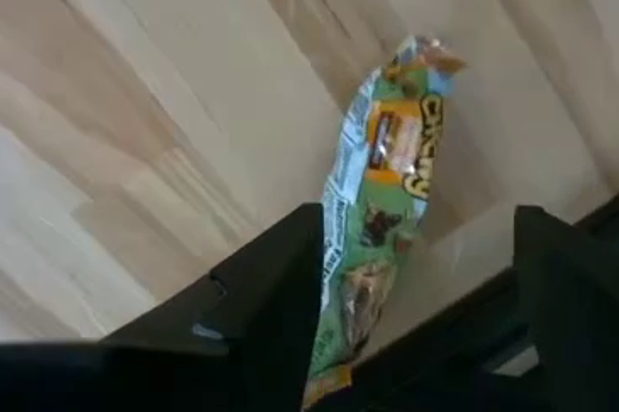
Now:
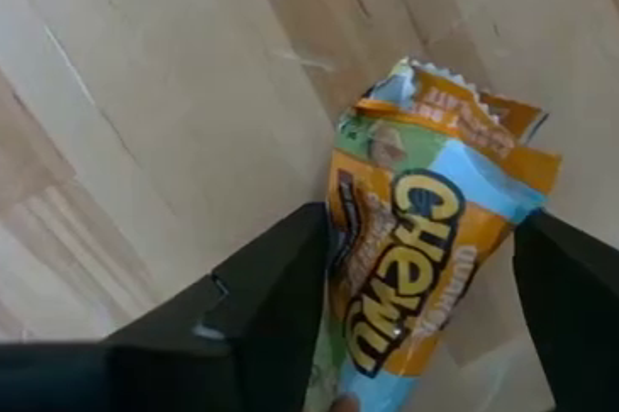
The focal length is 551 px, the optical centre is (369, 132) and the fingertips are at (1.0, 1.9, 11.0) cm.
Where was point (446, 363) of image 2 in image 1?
[423, 243]
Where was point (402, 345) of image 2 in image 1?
[398, 227]
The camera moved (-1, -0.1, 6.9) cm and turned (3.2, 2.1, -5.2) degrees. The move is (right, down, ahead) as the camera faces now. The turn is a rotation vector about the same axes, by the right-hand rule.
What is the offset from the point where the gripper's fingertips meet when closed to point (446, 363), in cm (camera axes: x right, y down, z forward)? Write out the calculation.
Match in image 1: (423, 243)
Lens distortion: small
Corrected for the turn = (423, 243) rotated by (-3.2, -2.1, 5.2) degrees = (391, 279)
Shift in y = 279 - 363 = -84 px
Pixels from centre = 279 - 132 = 147 px
Depth = (focal length * move down - pixels from centre * move ahead) / shift = (551 * (-0.1) - 147 * 6.9) / (-84) = (-55.1 - 1014.3) / (-84) = -1069.4 / (-84) = 12.7 cm
Right of the camera = (x - centre x) * depth / focal length = (446 - 369) * 12.7 / 551 = 1.8 cm
Down from the camera = (y - centre y) * depth / focal length = (363 - 132) * 12.7 / 551 = 5.3 cm
Offset = (right, down, depth) - fingertips = (1.8, 5.3, 12.7) - (1.0, 1.9, 11.0) = (0.8, 3.4, 1.7) cm
Is that point where the fingertips would close? no
